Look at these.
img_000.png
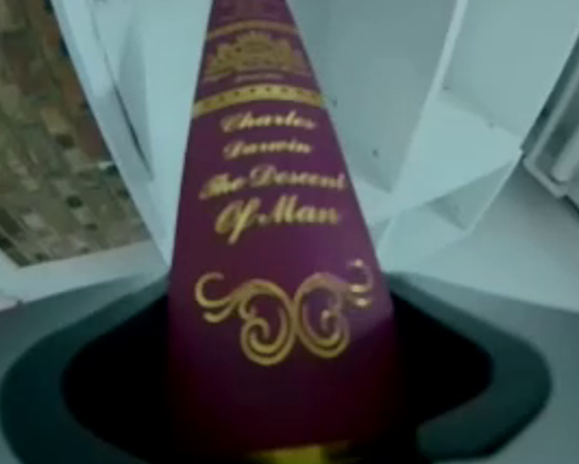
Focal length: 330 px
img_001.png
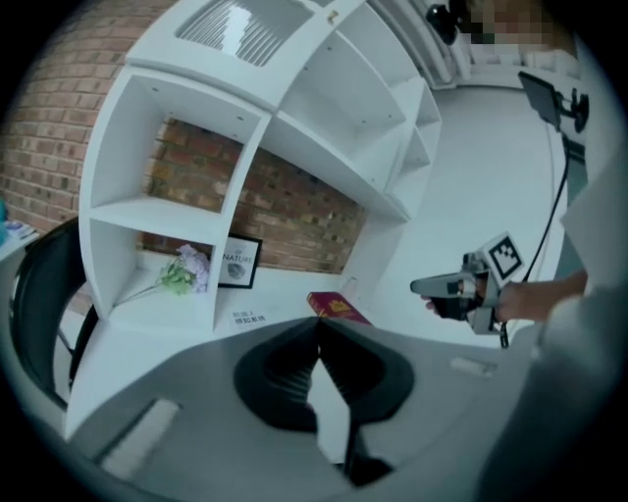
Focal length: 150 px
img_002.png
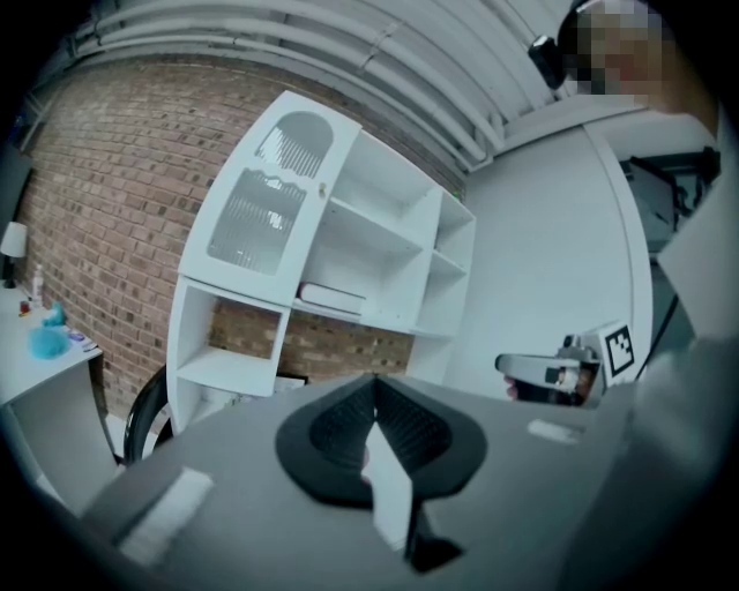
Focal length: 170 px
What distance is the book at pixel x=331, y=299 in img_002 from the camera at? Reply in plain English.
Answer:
45.0 centimetres.
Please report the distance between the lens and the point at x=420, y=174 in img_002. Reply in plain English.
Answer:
Roughly 63.7 centimetres.
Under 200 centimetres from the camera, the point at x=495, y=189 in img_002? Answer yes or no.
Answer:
yes
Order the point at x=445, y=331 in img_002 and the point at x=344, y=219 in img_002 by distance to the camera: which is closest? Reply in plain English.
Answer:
The nearer one is the point at x=344, y=219 in img_002.
